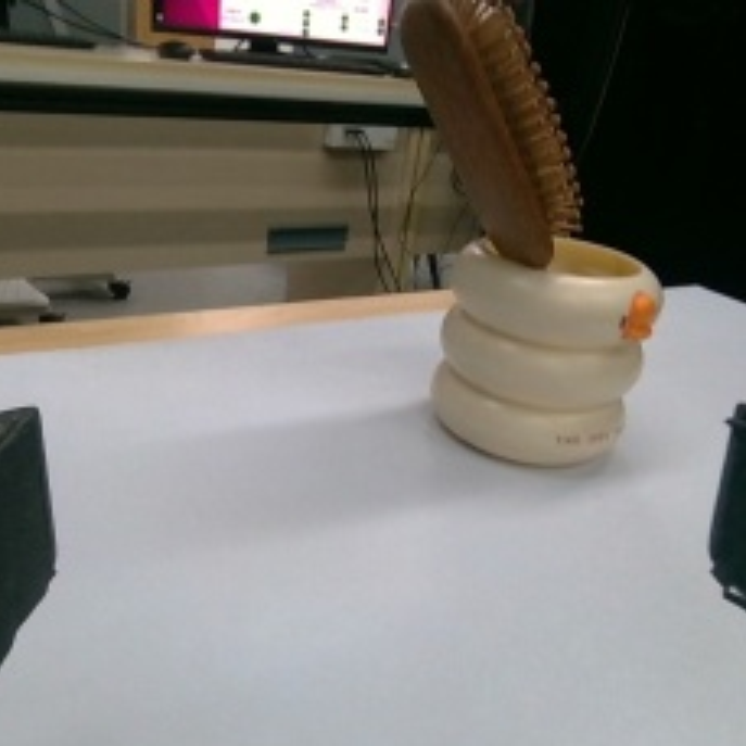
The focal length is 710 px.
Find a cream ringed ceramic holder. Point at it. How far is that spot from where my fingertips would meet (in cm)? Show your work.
Where the fingertips would meet: at (364, 438), depth ≈ 11.4 cm
Cream ringed ceramic holder: at (545, 327), depth ≈ 32.3 cm
Forward = object depth − fingertip depth = 32.3 − 11.4 = 20.9 cm
Right of the fingertips ≈ 10.1 cm
Down from the fingertips ≈ -3.7 cm
Total distance = √(forward² + right² + down²) = √(20.9² + 10.1² + (-3.7)²) = 23.5 cm
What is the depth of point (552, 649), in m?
0.25
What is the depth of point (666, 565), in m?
0.30
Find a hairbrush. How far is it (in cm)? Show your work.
Pixel: (467, 50)
Opposite edges: (447, 146), (552, 102)
Size in pixels = √((552 − 447)² + (146 − 102)²) = 114 px
True size ≈ 4.7 cm
Depth = focal length × true size / size in pixels = 710 × 4.7 / 114 = 29.3 cm
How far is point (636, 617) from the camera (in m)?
0.27
